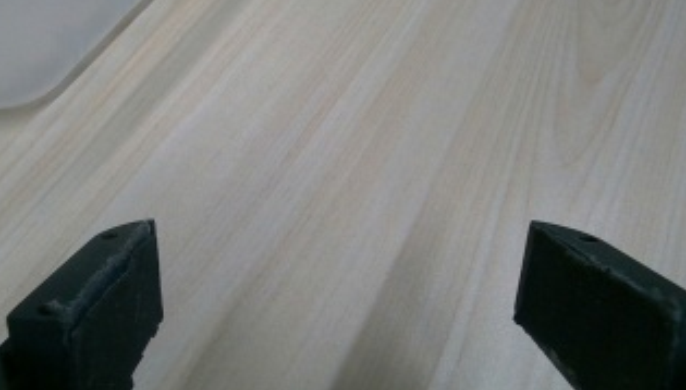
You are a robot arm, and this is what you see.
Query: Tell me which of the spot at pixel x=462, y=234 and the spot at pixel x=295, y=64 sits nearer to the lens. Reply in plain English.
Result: The closer one is the spot at pixel x=462, y=234.
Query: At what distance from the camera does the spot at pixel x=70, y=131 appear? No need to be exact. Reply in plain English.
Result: The spot at pixel x=70, y=131 sits about 145mm away.
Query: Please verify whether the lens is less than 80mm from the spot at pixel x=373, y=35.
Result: No.
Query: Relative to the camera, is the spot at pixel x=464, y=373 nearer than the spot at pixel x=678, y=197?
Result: Yes.
